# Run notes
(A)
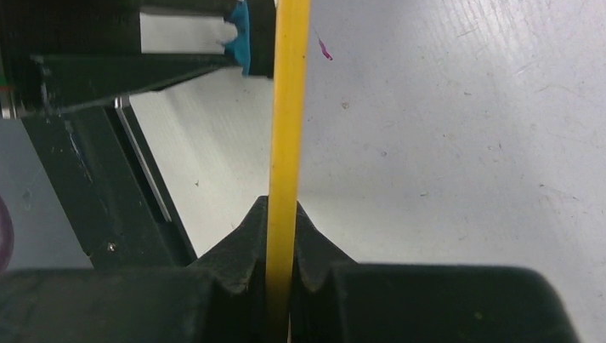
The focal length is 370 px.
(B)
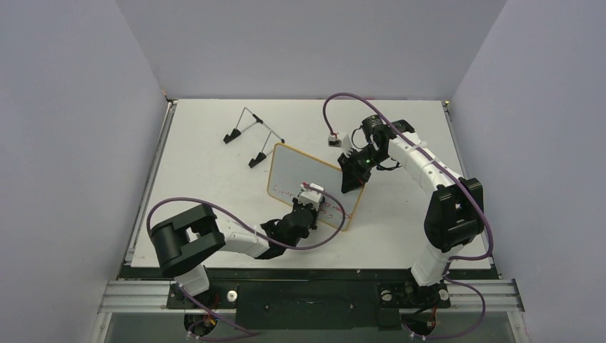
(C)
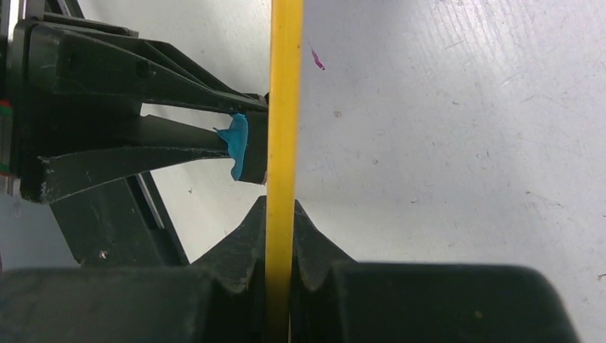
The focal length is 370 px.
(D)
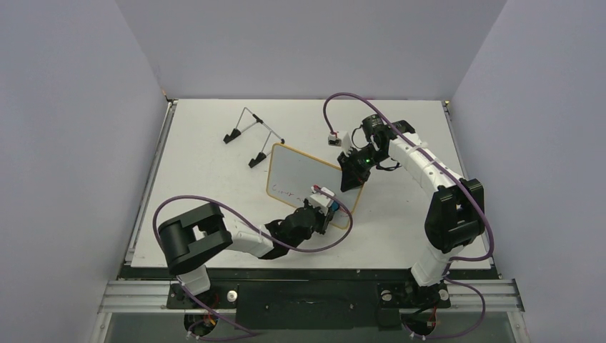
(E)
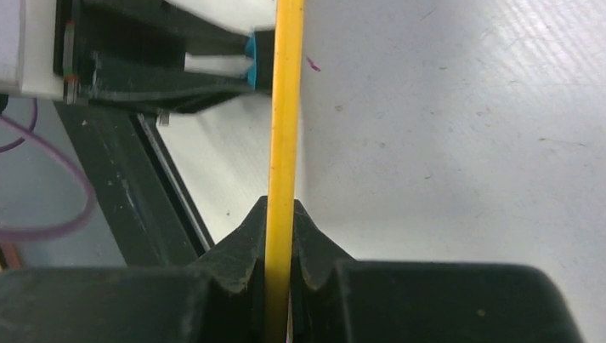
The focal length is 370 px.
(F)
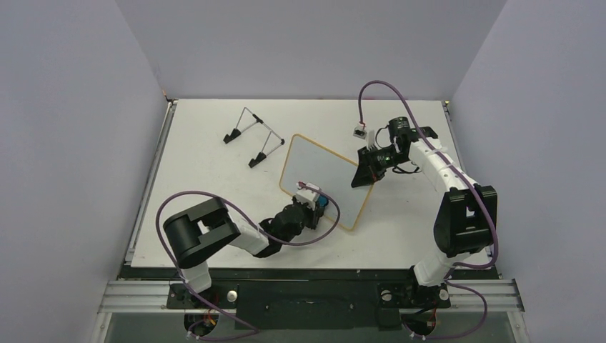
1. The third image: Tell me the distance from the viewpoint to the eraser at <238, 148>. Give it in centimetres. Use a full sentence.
The eraser at <238, 148> appears at a camera distance of 19.0 cm.
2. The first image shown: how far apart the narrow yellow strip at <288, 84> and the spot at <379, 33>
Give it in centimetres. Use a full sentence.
Taking depth into account, the narrow yellow strip at <288, 84> and the spot at <379, 33> are 19.4 cm apart.
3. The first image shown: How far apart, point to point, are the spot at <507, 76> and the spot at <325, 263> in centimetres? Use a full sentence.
distance from the spot at <507, 76> to the spot at <325, 263> is roughly 19.3 cm
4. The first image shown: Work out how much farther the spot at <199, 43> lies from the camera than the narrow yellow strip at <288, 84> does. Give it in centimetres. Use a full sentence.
Taking the narrow yellow strip at <288, 84> as the reference, the spot at <199, 43> is farther away by 22.4 cm.
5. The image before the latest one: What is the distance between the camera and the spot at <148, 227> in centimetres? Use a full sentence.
The z-distance from the camera to the spot at <148, 227> is 43.6 cm.
